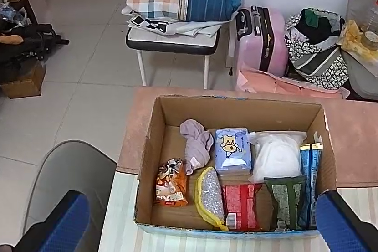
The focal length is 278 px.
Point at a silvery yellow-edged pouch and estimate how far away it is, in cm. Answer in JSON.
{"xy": [211, 198], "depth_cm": 49.4}
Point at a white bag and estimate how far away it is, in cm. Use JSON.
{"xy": [276, 157], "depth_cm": 51.6}
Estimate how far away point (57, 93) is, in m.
1.640
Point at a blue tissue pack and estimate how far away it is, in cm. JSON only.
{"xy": [234, 150], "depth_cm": 56.1}
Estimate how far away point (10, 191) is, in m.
1.241
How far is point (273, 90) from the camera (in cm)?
117.8
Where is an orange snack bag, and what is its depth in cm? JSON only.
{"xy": [170, 182], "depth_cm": 50.5}
